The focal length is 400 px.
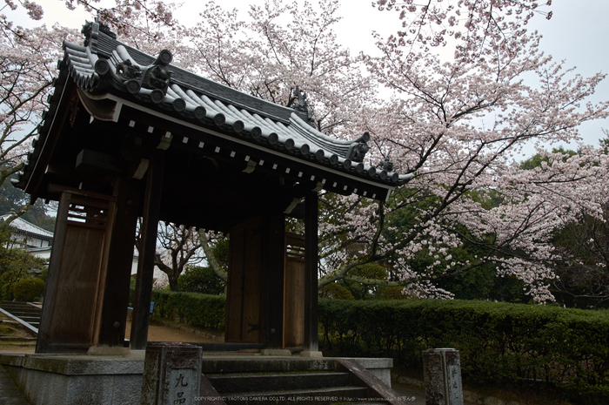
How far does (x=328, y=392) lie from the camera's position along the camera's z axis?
4.55 m

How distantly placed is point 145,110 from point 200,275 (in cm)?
1425

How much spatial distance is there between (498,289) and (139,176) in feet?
76.8

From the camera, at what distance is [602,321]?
251 inches

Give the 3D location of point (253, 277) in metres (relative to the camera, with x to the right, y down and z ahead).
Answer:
(-0.88, 1.30, 6.93)

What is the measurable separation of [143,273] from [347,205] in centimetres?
832

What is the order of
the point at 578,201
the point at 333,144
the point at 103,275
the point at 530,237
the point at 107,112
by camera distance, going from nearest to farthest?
the point at 107,112, the point at 103,275, the point at 333,144, the point at 578,201, the point at 530,237

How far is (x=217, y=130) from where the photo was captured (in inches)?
181

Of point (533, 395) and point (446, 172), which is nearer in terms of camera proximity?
point (533, 395)

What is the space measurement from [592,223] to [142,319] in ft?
48.7

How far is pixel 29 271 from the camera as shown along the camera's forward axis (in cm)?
1783

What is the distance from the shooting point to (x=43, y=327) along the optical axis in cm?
482

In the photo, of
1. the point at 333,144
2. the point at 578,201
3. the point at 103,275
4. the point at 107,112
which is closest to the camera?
the point at 107,112

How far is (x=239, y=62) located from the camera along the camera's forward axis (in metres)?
13.9

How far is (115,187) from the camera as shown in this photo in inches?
215

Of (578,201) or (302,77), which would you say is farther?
(302,77)

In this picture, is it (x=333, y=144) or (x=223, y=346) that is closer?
(x=223, y=346)

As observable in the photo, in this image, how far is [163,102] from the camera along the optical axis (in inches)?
164

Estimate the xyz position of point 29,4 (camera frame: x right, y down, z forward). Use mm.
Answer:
(-3639, -2610, 5277)

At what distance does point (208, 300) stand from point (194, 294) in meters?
1.38

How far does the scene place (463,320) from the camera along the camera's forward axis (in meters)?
8.23

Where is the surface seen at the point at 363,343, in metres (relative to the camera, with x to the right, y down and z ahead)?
(1.57, 3.78, 10.70)

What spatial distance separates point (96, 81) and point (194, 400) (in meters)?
3.00
